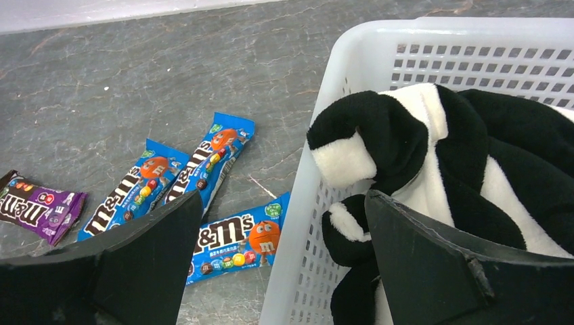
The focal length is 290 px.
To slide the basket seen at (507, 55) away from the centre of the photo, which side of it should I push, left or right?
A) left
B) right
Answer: A
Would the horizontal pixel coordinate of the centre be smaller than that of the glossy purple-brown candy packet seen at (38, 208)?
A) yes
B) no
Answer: B
